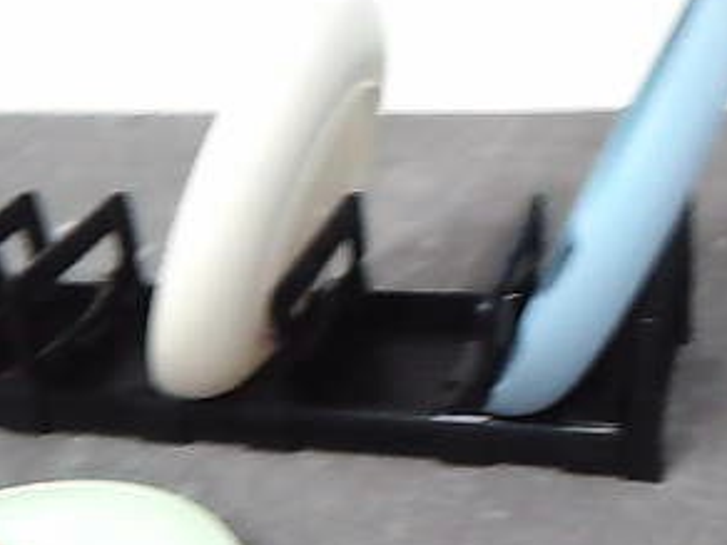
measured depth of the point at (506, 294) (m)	0.470
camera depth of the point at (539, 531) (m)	0.427
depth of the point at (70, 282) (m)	0.611
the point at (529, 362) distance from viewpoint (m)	0.413
